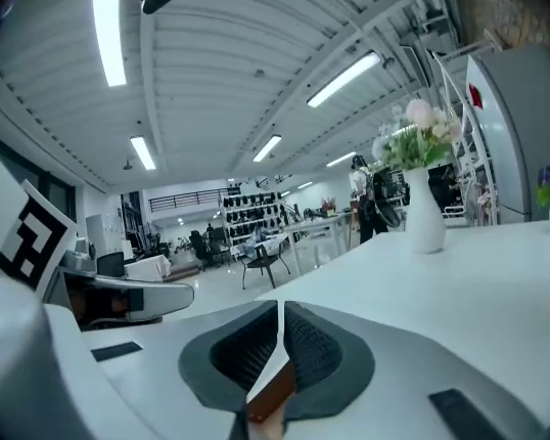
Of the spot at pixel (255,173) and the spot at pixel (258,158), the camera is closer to the spot at pixel (258,158).
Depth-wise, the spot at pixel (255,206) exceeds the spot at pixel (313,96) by 9.0 feet.
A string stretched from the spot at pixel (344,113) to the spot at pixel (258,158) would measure 7.3 feet.
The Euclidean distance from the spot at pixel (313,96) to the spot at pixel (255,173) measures 9.2 feet.
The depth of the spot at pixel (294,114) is 8.9 feet.
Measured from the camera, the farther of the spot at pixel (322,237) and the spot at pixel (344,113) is the spot at pixel (344,113).
